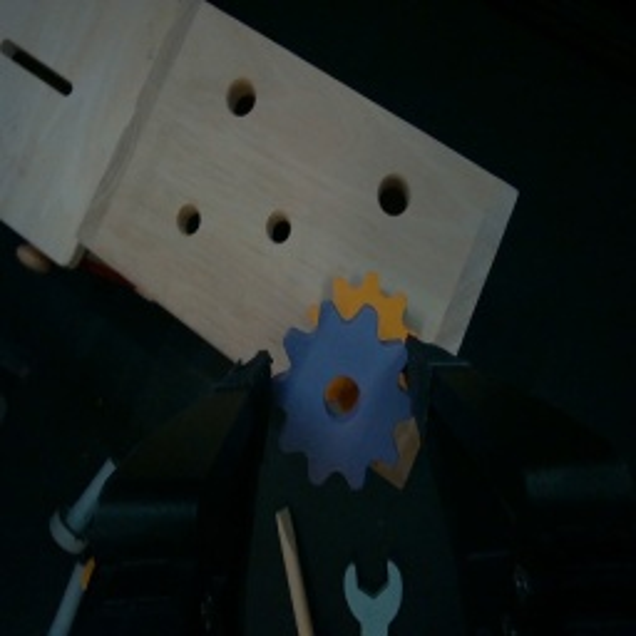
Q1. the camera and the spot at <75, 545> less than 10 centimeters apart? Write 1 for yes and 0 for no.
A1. 0

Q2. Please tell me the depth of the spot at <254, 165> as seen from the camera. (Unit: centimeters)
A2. Roughly 20.9 centimeters.

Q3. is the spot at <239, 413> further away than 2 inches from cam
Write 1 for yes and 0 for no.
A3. 1

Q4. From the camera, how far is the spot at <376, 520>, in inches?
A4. Estimated at 11.9 inches.

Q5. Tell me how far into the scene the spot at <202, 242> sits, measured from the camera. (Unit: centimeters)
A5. The camera is 21.0 centimeters from the spot at <202, 242>.

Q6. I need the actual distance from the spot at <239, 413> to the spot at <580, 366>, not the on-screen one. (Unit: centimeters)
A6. They're about 28.8 centimeters apart.

